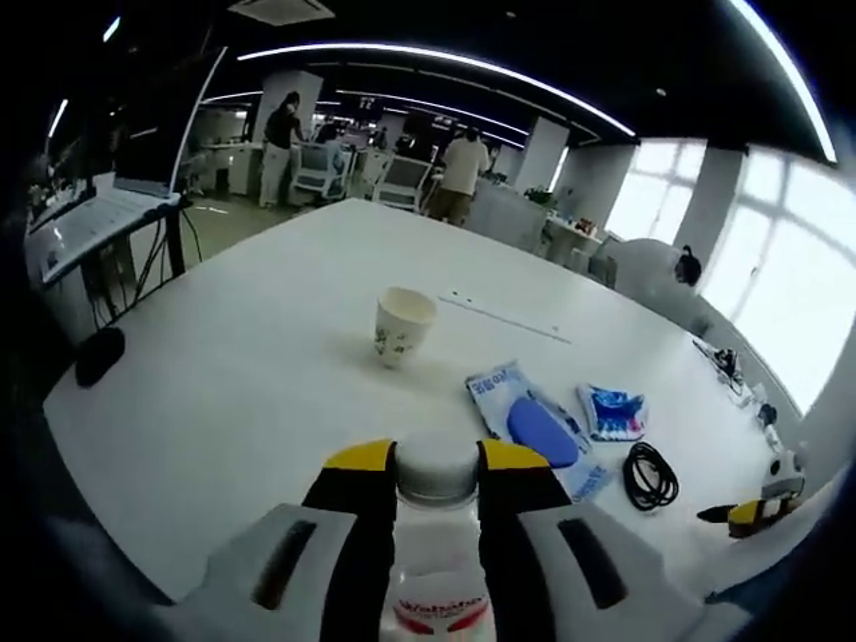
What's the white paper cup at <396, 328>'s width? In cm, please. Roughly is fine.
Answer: I'd estimate 6 centimetres.
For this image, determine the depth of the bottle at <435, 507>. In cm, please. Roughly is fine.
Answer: It's 9 centimetres away.
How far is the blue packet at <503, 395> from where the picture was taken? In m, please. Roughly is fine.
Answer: Roughly 0.34 metres.
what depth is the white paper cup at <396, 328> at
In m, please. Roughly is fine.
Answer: Close to 0.30 metres.
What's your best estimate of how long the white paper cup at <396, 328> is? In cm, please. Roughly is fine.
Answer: around 9 centimetres
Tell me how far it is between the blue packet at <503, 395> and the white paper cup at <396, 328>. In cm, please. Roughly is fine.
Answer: Around 16 centimetres, point to point.
